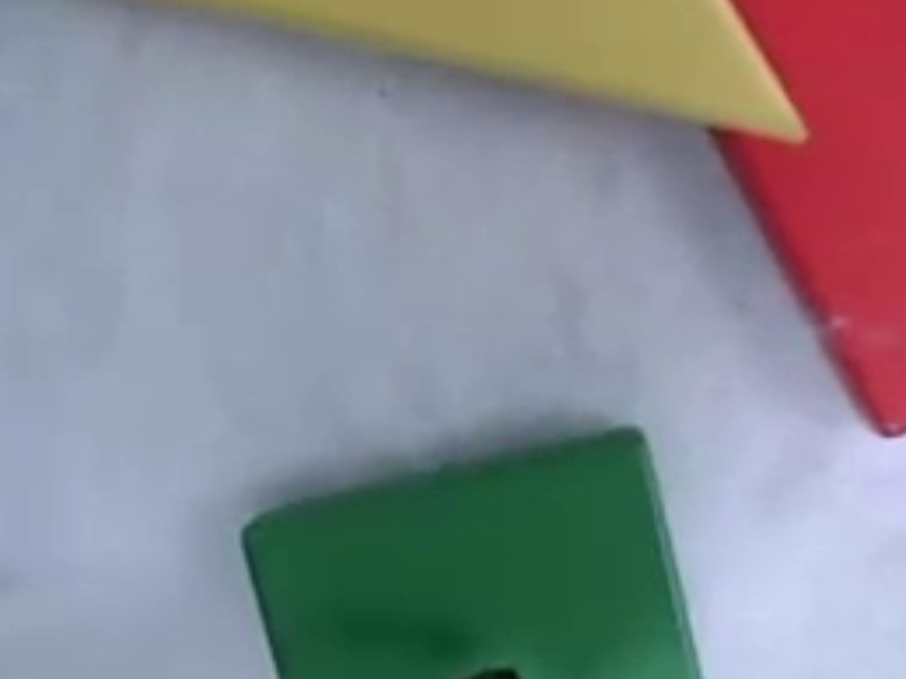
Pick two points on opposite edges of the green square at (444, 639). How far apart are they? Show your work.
Actual span: about 3.5 cm
Edge pixels: (281, 678), (679, 583)
Span in the image = sqrt((679 - 281)^2 + (678 - 583)^2) = 409 px
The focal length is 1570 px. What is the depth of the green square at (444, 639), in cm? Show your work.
Distance from the camera = focal length * actual span / span in the image = 1570 * 3.5 / 409 = 13.4 cm
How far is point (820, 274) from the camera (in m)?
0.13
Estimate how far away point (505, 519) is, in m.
0.13
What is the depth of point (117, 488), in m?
0.14
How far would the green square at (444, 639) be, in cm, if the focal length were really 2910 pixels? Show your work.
Distance from the camera = focal length * actual span / span in the image = 2910 * 3.5 / 409 = 24.9 cm
